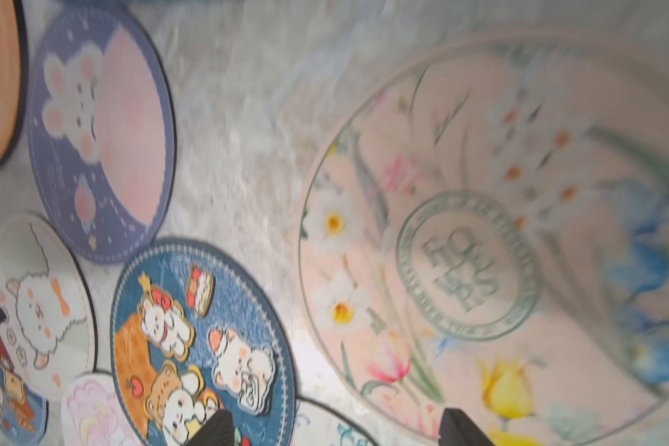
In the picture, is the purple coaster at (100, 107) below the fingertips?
no
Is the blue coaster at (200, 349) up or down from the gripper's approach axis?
down
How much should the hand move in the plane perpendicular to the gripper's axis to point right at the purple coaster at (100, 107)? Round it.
left: 18 centimetres, then up: 8 centimetres
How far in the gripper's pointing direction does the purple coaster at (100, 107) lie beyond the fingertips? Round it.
18 centimetres
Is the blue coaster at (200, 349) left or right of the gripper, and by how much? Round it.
left: 10 centimetres
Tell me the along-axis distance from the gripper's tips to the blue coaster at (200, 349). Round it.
10 centimetres
